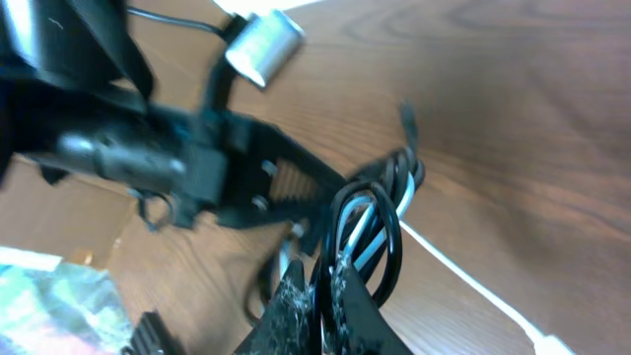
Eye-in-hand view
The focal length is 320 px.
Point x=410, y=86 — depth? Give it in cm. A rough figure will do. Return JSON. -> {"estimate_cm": 43}
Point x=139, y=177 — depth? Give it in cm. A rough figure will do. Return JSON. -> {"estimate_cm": 18}
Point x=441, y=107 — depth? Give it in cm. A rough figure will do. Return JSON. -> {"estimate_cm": 39}
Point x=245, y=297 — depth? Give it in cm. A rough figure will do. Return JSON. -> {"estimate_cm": 48}
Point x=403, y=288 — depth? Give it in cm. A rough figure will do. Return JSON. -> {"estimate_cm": 34}
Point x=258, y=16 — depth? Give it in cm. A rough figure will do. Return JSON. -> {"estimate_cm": 18}
